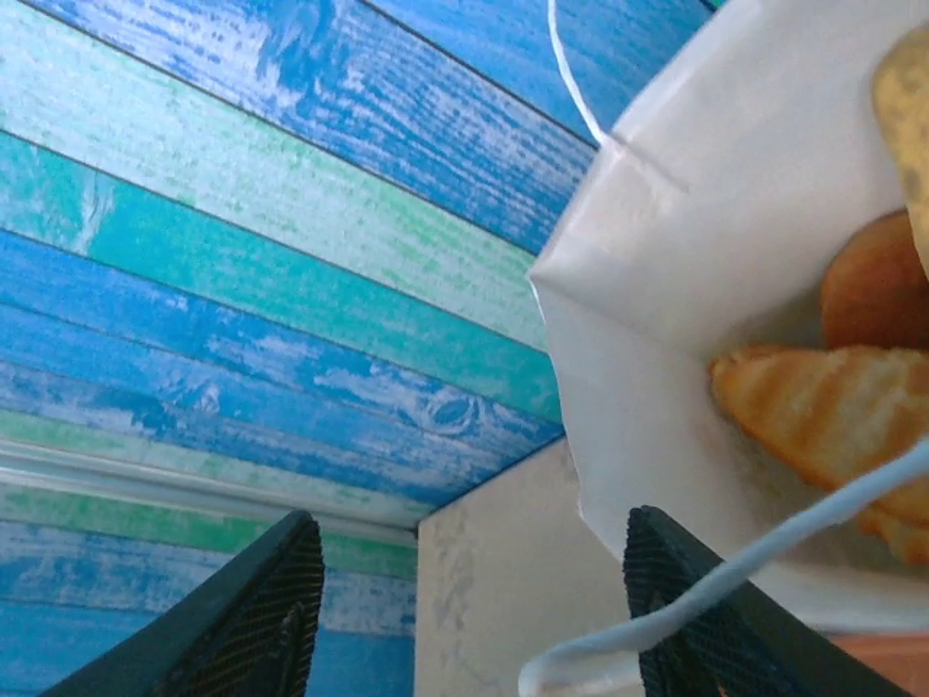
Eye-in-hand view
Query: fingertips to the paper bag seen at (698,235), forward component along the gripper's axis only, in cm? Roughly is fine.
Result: 20 cm.
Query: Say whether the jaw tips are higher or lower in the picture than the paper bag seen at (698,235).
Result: Lower.
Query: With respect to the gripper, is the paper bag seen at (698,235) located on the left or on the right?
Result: Right.
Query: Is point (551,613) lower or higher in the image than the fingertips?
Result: Lower.
